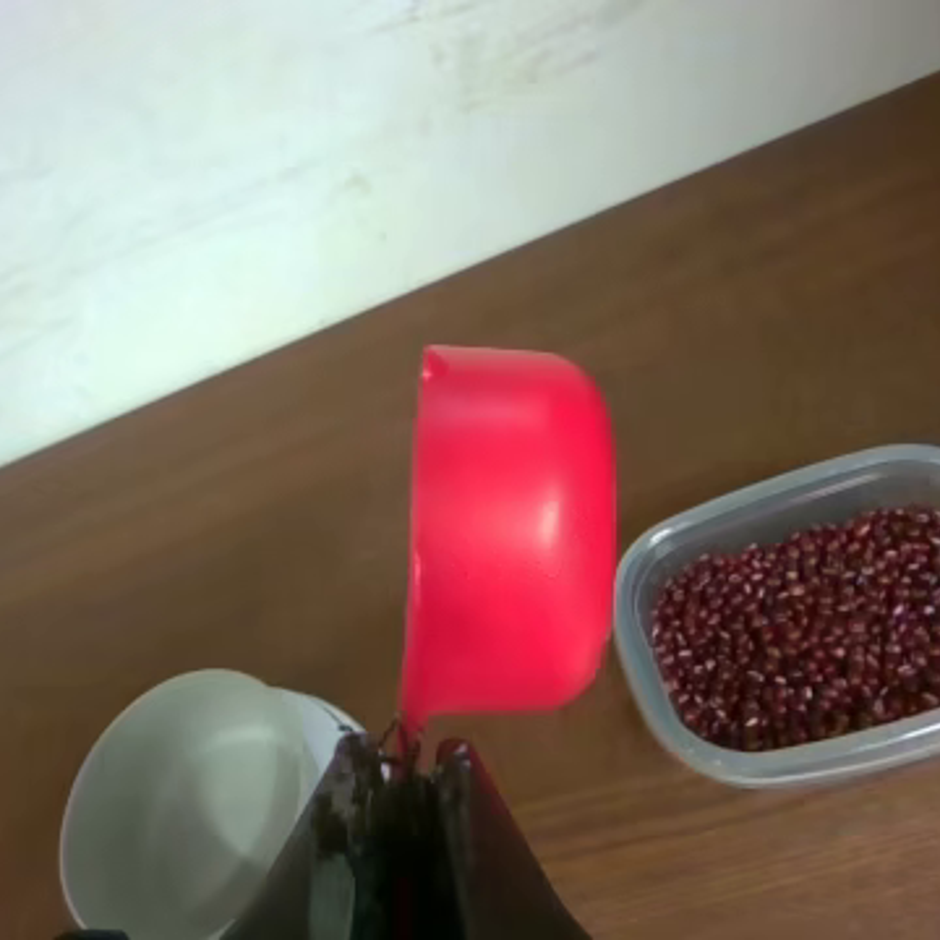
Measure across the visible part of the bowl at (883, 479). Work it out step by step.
Actual span ≈ 12.1 cm
Edge pixels: (802, 468), (900, 763)
Span in pixels = √((900 − 802)² + (763 − 468)²) = 311 px
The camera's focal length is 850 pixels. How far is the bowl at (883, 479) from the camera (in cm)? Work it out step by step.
Depth = focal length × actual span / span in pixels = 850 × 12.1 / 311 = 33.1 cm
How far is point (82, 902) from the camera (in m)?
0.351
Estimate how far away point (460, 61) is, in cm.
52.3
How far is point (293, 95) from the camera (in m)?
0.521
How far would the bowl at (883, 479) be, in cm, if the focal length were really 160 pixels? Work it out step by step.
Depth = focal length × actual span / span in pixels = 160 × 12.1 / 311 = 6.2 cm
